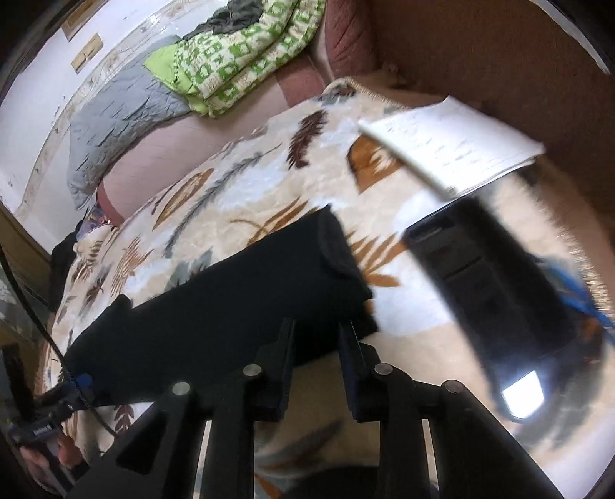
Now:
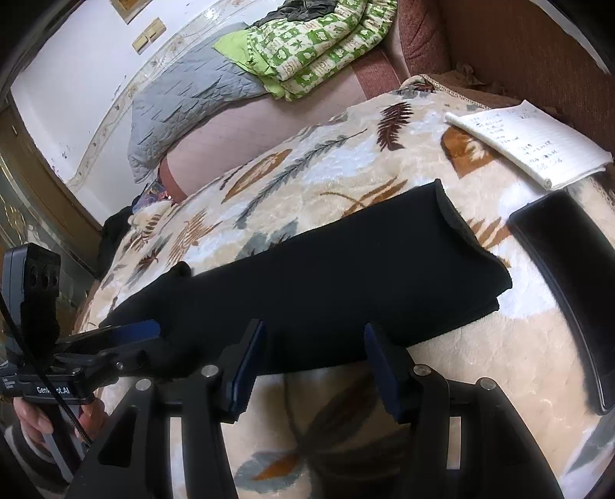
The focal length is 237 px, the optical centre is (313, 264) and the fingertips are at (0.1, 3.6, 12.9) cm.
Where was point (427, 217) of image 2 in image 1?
[309, 247]
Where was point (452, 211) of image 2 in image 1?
[331, 240]
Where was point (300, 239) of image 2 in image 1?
[213, 270]
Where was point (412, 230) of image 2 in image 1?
[296, 262]
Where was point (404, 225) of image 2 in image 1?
[290, 257]
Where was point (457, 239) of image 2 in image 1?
[329, 268]
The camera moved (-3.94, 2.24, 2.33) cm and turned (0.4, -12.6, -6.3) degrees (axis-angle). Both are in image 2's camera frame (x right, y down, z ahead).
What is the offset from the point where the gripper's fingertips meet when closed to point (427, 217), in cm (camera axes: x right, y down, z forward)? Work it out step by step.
In image 1: (309, 247)
Lens distortion: too large to triangulate
Depth ≈ 14.6 cm
Right of the camera ≈ 7.7 cm
Down from the camera ≈ -3.2 cm
Offset = (right, down, depth) − fingertips = (7.7, -3.2, 14.6) − (0.1, 3.6, 12.9) = (7.6, -6.8, 1.7) cm
Between the fingers? no
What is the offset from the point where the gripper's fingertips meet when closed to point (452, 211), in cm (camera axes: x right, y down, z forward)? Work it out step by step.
In image 1: (331, 240)
Lens distortion: too large to triangulate
Depth ≈ 13.0 cm
Right of the camera ≈ 8.9 cm
Down from the camera ≈ -3.4 cm
Offset = (right, down, depth) − fingertips = (8.9, -3.4, 13.0) − (0.1, 3.6, 12.9) = (8.8, -7.0, 0.1) cm
Between the fingers? no
